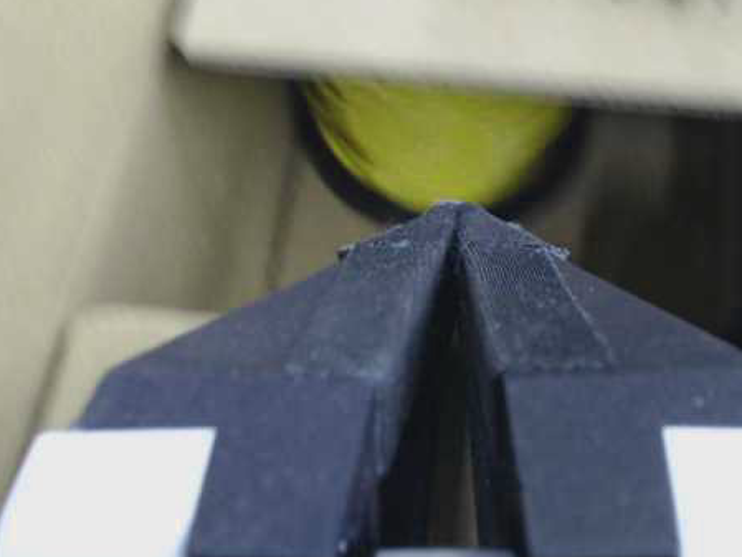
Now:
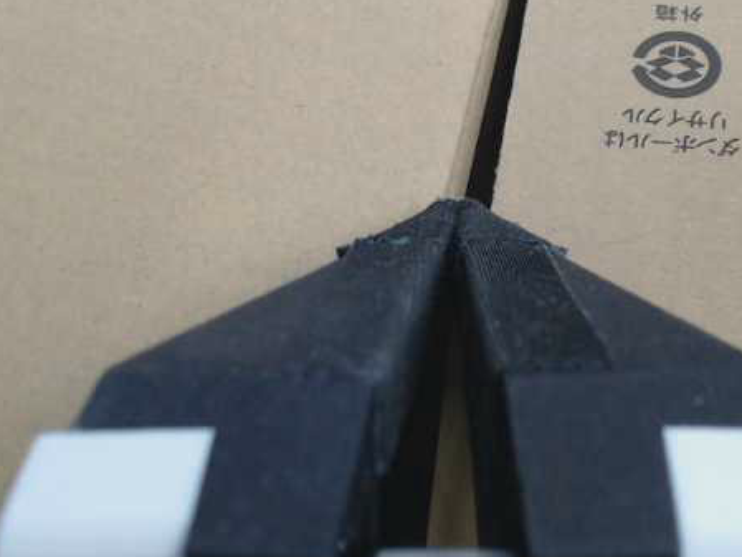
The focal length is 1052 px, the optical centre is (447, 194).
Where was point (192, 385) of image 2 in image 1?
on the gripper
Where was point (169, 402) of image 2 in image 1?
on the gripper
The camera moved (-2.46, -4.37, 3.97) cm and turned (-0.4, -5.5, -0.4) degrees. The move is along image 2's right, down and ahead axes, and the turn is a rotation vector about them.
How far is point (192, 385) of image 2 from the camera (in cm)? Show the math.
Same point in image 1: it moves with the camera, so can't triangulate
Estimated depth ≈ 7.5 cm
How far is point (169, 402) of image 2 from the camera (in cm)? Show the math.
Same point in image 1: it moves with the camera, so can't triangulate
Estimated depth ≈ 7.3 cm
